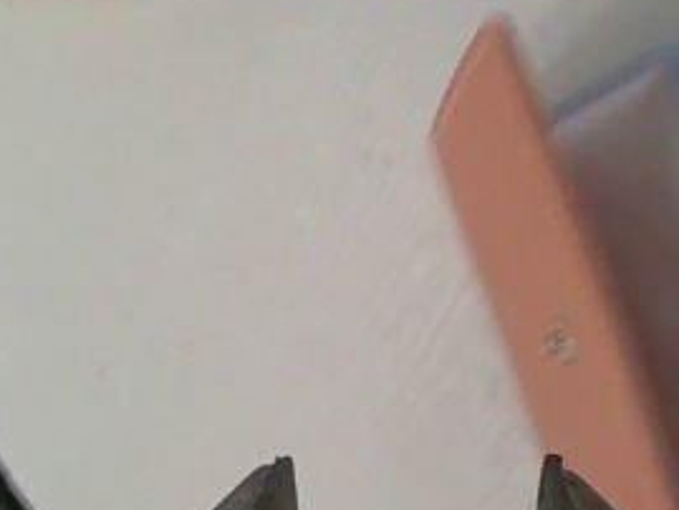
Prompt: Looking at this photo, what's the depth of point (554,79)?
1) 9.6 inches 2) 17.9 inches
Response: 1) 9.6 inches

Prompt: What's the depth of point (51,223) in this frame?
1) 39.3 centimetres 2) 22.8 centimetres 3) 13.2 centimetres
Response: 1) 39.3 centimetres

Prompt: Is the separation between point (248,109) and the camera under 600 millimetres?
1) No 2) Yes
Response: 2) Yes

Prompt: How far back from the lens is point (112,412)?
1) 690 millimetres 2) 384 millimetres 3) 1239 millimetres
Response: 2) 384 millimetres

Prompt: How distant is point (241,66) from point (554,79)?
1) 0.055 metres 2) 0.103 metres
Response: 2) 0.103 metres

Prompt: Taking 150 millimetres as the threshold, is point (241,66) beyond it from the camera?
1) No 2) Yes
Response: 2) Yes

